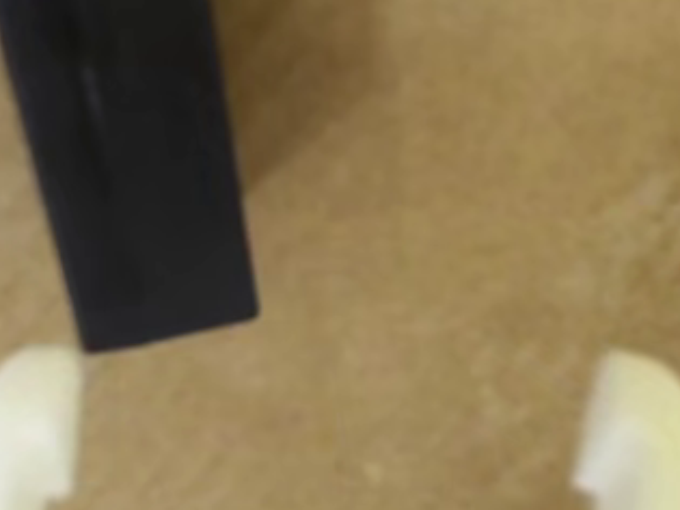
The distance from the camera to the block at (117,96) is 5.8 in.
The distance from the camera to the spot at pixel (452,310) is 7.6 in.
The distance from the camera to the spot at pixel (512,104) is 7.1 in.
